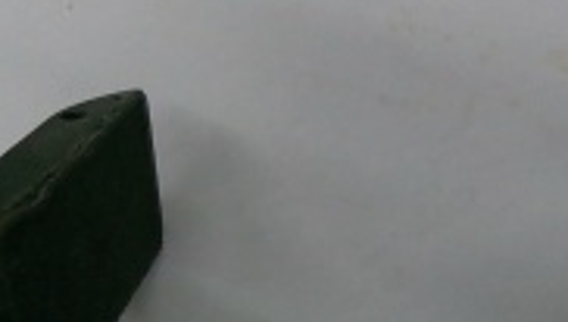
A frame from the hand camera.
the spot at x=379, y=282 → the spot at x=460, y=110 length (meters) = 0.031
the spot at x=42, y=248 depth estimate (meters) = 0.070
deeper object, the spot at x=10, y=89 vs the spot at x=447, y=195 = spot at x=10, y=89
the spot at x=379, y=282 distance from lens (meters) = 0.101
estimated 3D distance, the spot at x=42, y=248 to the spot at x=397, y=226 (meters) = 0.053
